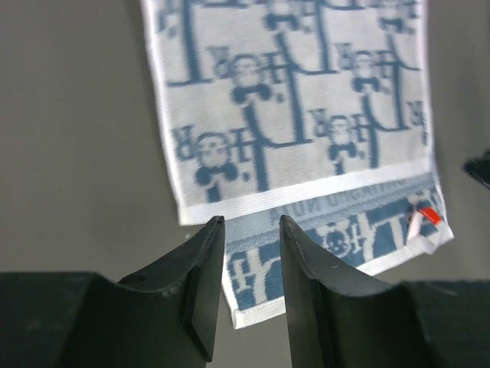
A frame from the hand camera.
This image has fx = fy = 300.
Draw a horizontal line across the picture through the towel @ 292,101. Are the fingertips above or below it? In the picture, the fingertips are below the towel @ 292,101.
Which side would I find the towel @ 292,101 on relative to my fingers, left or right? Right, I think.
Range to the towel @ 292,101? 246 millimetres or so.
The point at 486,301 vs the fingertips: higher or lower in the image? In the image, the point at 486,301 appears lower than the fingertips.
